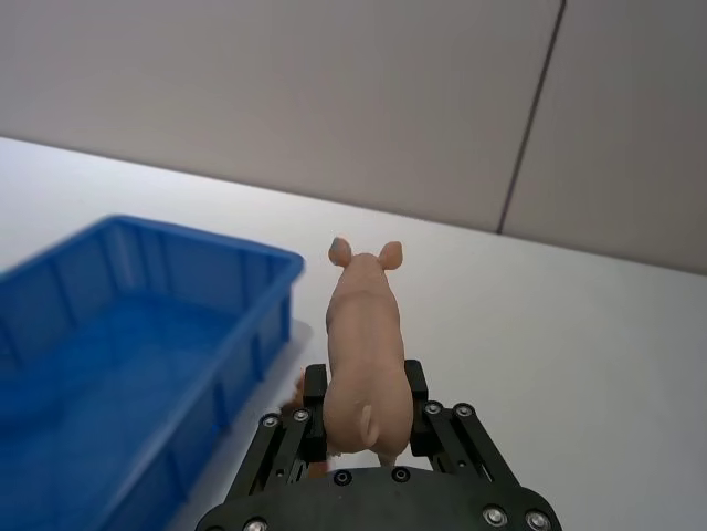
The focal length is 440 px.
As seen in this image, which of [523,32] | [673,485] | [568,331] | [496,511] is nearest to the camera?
[496,511]

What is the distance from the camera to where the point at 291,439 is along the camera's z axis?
12.9cm

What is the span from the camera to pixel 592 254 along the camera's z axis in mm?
526

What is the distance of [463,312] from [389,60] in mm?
297

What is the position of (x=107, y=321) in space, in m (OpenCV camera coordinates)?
(-0.199, 0.045, 0.353)

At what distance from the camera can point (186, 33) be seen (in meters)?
0.543

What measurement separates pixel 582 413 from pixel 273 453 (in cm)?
27.5

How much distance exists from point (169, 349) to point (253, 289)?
7.8cm

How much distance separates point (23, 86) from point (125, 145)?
176mm

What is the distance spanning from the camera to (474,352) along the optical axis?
36.6 cm

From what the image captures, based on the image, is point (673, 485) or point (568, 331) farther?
point (568, 331)

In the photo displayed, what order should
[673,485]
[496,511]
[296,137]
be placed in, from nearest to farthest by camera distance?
[496,511]
[673,485]
[296,137]

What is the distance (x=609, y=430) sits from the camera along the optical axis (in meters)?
0.308

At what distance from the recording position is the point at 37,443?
0.261 m

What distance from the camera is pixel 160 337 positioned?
0.344 m

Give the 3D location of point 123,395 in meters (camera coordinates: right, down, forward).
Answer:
(-0.157, 0.089, 0.296)

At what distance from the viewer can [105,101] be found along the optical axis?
626mm

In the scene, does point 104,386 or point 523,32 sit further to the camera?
point 523,32

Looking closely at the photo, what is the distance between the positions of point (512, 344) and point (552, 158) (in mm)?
241

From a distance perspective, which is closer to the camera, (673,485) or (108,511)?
(108,511)

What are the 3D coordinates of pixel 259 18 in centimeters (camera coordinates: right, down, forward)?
(-10.9, -29.3, 51.1)

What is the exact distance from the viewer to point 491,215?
550 mm

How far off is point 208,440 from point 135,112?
0.540 m
